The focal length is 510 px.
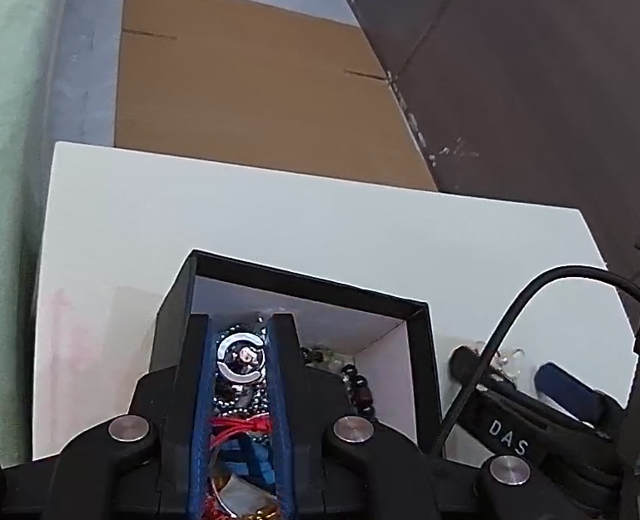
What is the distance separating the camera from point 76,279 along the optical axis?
0.671 feet

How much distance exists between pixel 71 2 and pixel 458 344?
1.056 meters

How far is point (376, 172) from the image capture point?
1036 millimetres

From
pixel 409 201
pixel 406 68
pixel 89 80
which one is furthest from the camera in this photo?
pixel 406 68

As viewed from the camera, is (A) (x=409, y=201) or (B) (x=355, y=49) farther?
(B) (x=355, y=49)

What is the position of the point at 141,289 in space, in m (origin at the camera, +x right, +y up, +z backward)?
(-0.079, -0.014, -0.218)

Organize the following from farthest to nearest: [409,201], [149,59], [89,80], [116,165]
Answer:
[149,59] → [89,80] → [409,201] → [116,165]

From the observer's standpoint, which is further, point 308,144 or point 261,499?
point 308,144

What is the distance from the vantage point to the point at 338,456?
0.081 metres

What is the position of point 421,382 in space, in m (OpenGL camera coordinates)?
(0.042, -0.050, -0.202)

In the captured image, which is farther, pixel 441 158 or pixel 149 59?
pixel 441 158

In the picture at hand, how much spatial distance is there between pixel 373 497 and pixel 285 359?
41 millimetres

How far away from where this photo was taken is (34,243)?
9.08 inches

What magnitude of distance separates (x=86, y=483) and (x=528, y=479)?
0.219ft

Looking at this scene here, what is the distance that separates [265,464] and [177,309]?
0.066 m

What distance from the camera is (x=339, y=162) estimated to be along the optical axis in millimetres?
1002

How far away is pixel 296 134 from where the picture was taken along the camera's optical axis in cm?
99.3

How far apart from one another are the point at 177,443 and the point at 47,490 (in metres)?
0.023

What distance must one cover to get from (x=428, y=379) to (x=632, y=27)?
2.546ft

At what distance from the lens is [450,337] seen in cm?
29.2

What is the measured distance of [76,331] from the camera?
194mm

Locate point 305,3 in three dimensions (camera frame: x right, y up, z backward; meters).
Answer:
(-0.024, 0.711, -1.306)

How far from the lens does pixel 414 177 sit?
1.083 metres
